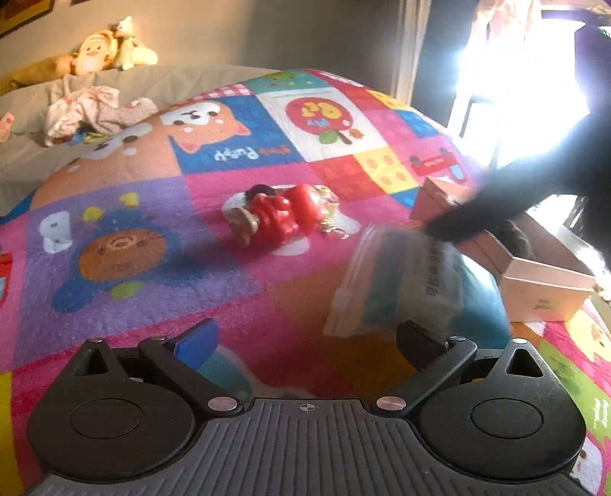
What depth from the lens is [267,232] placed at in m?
0.239

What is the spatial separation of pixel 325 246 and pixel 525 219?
0.338m

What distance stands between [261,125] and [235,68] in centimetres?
84.7

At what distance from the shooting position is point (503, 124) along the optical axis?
2.213 m

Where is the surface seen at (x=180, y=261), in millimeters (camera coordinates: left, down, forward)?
(102, 8, 217)

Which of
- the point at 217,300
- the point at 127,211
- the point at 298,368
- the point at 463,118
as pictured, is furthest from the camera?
the point at 463,118

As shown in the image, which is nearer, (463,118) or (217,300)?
(217,300)

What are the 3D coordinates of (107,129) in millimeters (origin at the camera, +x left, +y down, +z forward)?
(696, -430, 753)

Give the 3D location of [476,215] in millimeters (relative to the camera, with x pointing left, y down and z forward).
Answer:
(-89, -19, 130)

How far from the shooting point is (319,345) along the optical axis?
17.6 cm

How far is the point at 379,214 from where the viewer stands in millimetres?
378

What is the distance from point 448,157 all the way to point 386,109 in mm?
178

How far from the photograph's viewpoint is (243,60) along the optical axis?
113.8cm

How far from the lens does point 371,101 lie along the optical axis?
579 millimetres

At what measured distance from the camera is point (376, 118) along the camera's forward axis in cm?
54.5

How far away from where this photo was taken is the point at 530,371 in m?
0.065

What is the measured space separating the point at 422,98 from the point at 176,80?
3.498 feet

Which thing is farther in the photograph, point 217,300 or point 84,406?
point 217,300

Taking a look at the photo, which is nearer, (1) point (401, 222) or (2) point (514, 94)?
(1) point (401, 222)

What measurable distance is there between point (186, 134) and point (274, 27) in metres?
1.161

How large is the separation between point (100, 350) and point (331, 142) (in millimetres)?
469

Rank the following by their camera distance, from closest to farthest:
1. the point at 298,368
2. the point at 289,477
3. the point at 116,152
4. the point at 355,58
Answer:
the point at 289,477, the point at 298,368, the point at 116,152, the point at 355,58

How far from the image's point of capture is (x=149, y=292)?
0.593 feet
